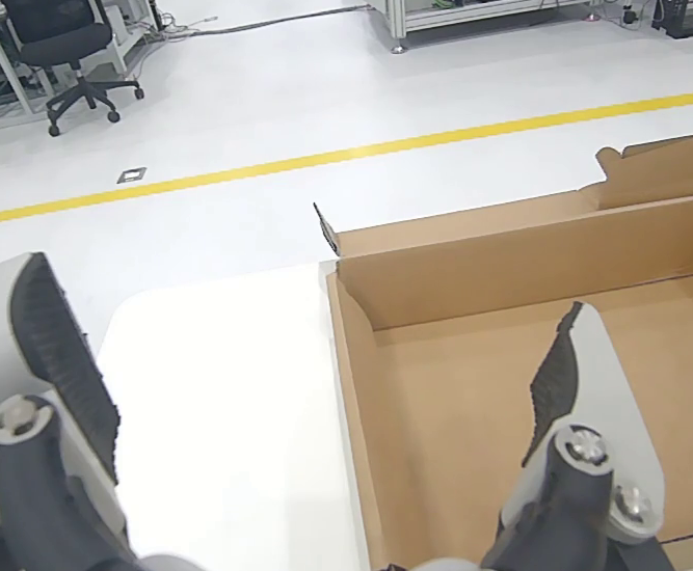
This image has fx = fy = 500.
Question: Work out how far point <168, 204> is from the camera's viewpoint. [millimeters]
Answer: Approx. 1970 mm.

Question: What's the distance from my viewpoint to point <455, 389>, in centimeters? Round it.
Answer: Approx. 36 cm.

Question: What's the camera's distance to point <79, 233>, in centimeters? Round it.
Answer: Approx. 190 cm.

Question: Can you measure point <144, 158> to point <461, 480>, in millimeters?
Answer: Approx. 2386 mm.

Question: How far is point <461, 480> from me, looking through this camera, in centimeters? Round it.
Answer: Approx. 31 cm.

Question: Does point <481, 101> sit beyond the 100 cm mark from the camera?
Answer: Yes.

